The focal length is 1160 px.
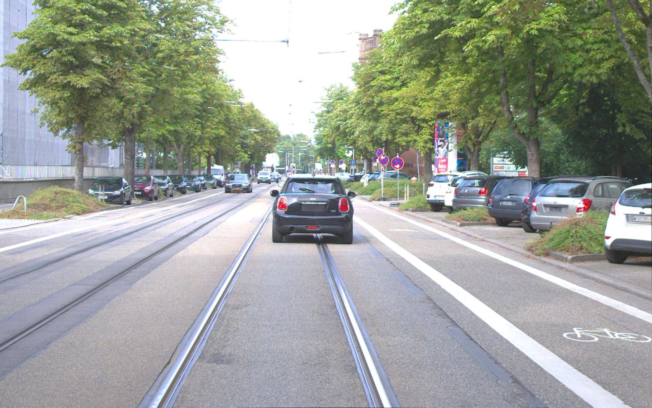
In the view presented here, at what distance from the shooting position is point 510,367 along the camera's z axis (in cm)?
928

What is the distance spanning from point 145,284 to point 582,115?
1160 inches

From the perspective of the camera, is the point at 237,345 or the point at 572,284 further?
the point at 572,284

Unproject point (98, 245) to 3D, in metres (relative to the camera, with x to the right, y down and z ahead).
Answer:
(-4.29, 0.87, 22.12)

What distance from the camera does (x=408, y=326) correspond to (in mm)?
11587

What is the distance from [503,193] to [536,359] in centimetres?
2404

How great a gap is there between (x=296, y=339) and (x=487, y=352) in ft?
5.61

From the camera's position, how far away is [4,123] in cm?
7555

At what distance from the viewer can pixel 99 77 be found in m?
45.5

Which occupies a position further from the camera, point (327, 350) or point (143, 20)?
point (143, 20)

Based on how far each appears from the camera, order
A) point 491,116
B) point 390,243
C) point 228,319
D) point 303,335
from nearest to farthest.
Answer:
1. point 303,335
2. point 228,319
3. point 390,243
4. point 491,116

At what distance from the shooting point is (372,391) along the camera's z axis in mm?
7982

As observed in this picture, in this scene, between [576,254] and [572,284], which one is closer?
[572,284]

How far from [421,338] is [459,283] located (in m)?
5.24

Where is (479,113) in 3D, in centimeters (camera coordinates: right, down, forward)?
(679, -374, 5069)

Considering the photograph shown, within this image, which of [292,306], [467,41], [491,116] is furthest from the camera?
[491,116]

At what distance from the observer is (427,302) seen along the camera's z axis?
13.5 meters

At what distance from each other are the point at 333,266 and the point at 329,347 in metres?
7.99

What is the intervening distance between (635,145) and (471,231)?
51.1ft

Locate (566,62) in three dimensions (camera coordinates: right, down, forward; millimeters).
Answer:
(8439, -4753, 40524)

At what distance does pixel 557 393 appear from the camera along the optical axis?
820 centimetres

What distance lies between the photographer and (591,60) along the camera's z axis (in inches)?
1368

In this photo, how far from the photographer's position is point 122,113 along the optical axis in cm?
5768
